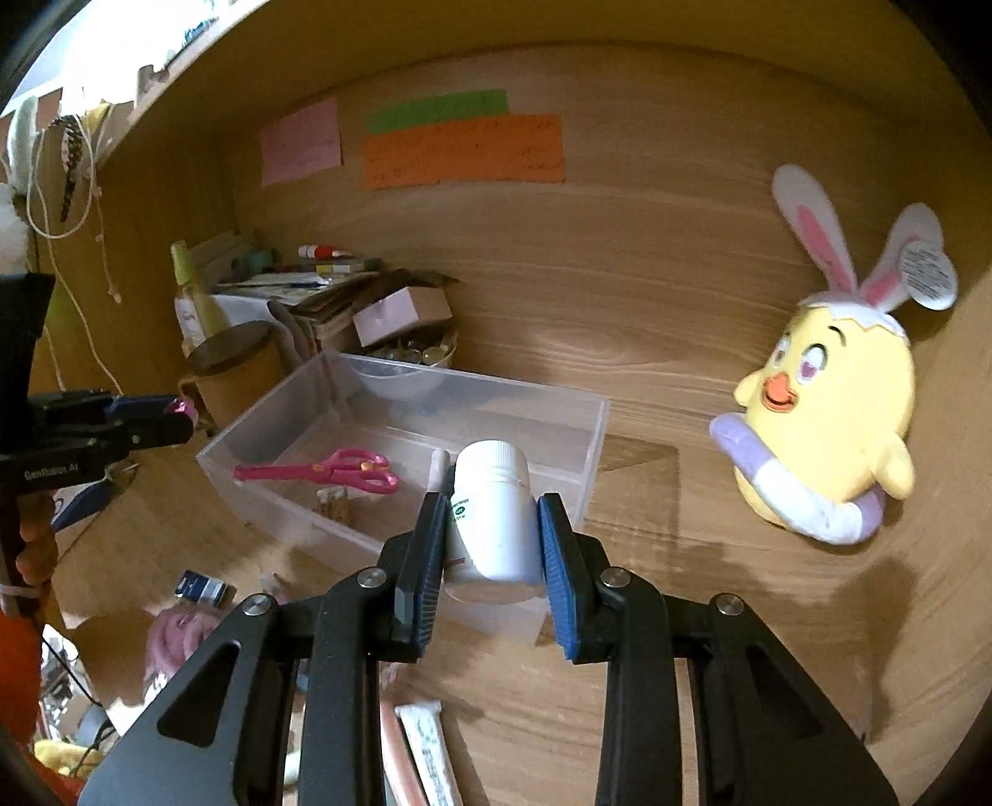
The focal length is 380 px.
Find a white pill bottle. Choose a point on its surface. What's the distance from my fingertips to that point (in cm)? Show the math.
Where the fingertips would meet: at (491, 517), depth ≈ 12.9 cm
White pill bottle: at (494, 541), depth ≈ 9.8 cm
Ahead = object depth − fingertip depth = 9.8 − 12.9 = -3.1 cm
Right of the fingertips ≈ 0.1 cm
Down from the fingertips ≈ -0.2 cm
Distance = √(ahead² + right² + down²) = √((-3.1)² + 0.1² + (-0.2)²) = 3.1 cm
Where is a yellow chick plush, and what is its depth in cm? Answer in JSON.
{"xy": [814, 429], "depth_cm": 17.4}
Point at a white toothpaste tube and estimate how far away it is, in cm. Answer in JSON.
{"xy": [421, 717], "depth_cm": 14.5}
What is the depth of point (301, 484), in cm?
30.2
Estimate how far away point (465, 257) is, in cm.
35.8
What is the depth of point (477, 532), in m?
0.10
